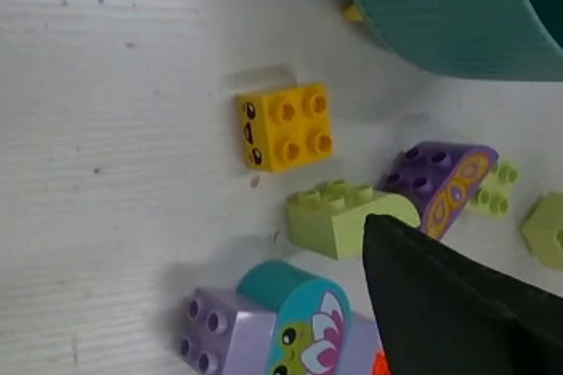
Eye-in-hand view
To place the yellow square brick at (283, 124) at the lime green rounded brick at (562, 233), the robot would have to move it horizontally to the right in the image.
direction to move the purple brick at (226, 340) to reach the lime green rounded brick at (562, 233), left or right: right
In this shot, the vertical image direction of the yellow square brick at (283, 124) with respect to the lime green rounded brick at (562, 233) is up.
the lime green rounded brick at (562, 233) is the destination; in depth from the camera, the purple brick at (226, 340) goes farther
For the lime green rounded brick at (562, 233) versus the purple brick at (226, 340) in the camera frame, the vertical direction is up.
